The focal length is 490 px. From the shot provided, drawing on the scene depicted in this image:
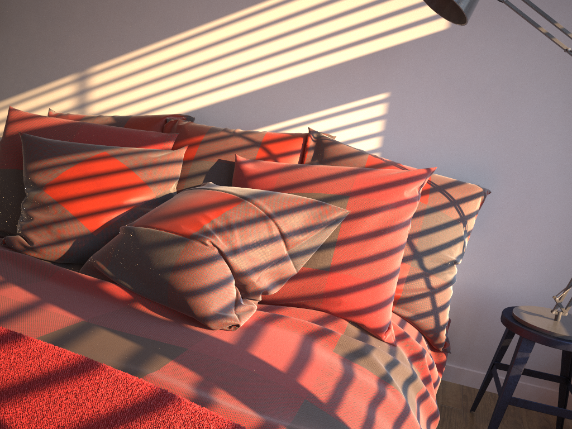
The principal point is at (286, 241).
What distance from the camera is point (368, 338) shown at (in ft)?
4.67

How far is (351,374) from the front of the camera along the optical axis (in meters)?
1.19

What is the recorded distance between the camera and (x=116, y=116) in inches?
90.8

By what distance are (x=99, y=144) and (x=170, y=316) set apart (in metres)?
1.02

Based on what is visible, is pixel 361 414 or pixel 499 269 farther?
pixel 499 269

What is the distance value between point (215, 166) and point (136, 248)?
676 millimetres

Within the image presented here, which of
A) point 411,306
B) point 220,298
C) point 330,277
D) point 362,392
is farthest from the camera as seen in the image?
point 411,306

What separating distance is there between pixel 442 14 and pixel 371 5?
554mm

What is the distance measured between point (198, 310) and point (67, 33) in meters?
2.03

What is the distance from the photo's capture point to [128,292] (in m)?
1.37

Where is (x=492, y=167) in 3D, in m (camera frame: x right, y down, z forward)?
(0.85, -0.30, 2.04)

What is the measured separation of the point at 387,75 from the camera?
6.89 feet

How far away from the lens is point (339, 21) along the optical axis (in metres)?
2.12

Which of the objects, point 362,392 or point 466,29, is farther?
point 466,29

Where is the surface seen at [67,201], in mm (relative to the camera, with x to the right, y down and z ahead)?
(-738, -137, 1674)

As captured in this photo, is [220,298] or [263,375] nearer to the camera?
[263,375]

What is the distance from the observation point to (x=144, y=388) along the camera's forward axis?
77cm

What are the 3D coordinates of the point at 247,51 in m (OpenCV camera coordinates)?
(-0.18, -0.87, 2.27)

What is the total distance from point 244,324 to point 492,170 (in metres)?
1.32

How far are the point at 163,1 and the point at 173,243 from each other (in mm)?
1563

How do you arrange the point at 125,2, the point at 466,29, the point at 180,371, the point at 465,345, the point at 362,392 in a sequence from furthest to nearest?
the point at 125,2
the point at 465,345
the point at 466,29
the point at 362,392
the point at 180,371

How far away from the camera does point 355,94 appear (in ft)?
7.07

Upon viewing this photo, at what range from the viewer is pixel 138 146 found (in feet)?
6.65
